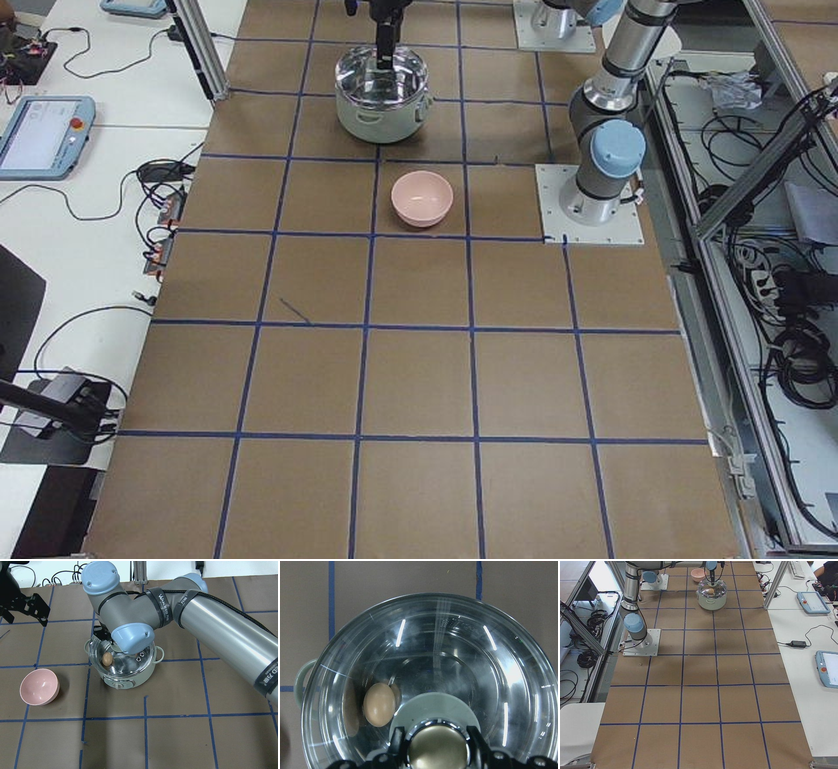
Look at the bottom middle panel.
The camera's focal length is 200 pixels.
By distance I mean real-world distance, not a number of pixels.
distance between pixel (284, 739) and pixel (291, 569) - 29 centimetres
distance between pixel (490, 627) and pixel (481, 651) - 5 centimetres
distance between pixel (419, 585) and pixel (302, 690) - 23 centimetres
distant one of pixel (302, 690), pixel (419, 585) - pixel (419, 585)
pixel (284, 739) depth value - 34 centimetres
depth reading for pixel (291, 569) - 34 centimetres
